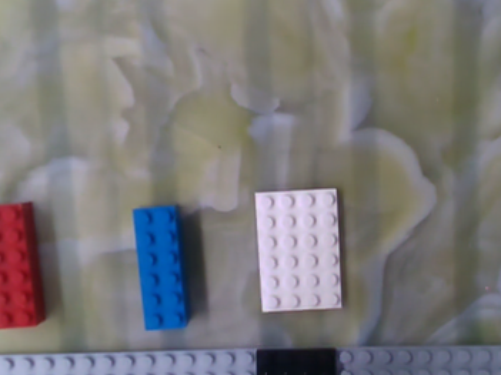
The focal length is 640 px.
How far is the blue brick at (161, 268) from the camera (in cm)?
24.5
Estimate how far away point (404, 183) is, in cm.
25.6
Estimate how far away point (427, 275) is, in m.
0.26
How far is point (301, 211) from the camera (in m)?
0.25
